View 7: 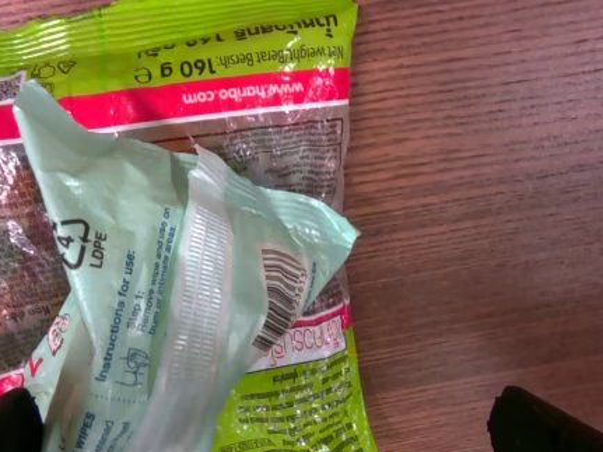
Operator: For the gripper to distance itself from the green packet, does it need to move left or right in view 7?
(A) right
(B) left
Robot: A
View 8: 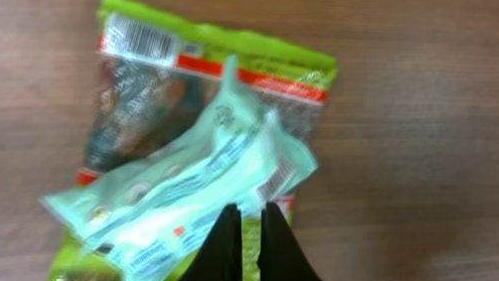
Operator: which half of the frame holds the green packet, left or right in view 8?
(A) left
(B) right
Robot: A
